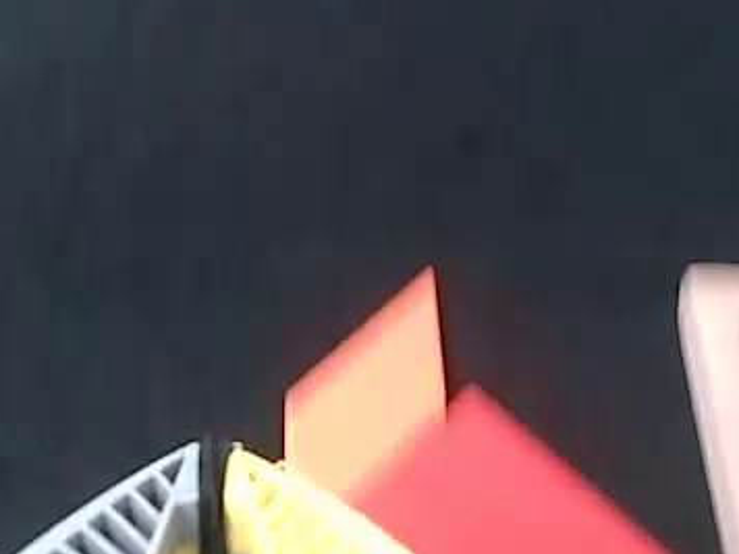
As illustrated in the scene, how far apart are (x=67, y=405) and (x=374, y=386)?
0.071m

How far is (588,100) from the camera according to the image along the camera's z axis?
0.276 meters

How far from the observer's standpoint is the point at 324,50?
282 millimetres

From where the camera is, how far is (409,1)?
11.64 inches

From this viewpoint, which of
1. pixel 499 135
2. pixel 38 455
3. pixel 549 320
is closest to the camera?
pixel 38 455

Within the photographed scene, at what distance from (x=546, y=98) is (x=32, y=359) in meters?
0.158

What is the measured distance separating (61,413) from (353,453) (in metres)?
0.068

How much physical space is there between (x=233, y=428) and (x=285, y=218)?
61mm

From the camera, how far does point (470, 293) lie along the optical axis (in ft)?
0.777

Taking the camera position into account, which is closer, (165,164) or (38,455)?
(38,455)

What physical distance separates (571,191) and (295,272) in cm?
7.7

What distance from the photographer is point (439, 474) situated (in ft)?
0.668

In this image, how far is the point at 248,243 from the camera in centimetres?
24.1

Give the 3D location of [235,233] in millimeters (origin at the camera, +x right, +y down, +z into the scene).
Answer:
(-35, -11, 242)

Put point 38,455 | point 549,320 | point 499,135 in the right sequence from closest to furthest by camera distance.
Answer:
point 38,455
point 549,320
point 499,135

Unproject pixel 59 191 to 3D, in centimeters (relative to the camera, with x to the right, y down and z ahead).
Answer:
(-8.3, -2.3, 24.6)

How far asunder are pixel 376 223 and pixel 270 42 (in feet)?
0.239

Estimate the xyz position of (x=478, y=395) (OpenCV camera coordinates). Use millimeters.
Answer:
(25, 27, 221)

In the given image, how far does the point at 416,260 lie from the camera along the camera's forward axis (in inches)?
9.51

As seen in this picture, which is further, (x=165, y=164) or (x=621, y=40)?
(x=621, y=40)

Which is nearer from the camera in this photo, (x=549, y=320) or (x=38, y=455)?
(x=38, y=455)

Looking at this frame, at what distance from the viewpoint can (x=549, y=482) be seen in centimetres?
20.6

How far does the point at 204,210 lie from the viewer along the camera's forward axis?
246mm
